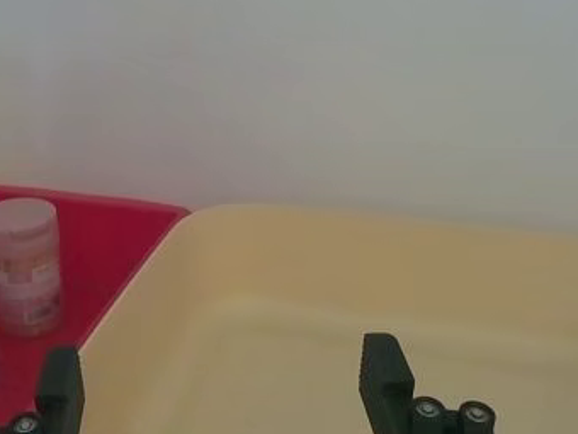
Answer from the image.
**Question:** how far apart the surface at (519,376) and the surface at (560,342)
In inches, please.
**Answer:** 1.6 inches.

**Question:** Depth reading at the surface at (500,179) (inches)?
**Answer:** 18.0 inches.

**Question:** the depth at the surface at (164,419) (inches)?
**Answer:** 14.1 inches.

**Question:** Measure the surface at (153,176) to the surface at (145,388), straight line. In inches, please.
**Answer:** 7.7 inches.

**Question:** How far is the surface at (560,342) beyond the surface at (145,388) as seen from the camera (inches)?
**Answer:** 2.6 inches.

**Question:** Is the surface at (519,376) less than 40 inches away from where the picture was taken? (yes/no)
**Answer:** Yes.

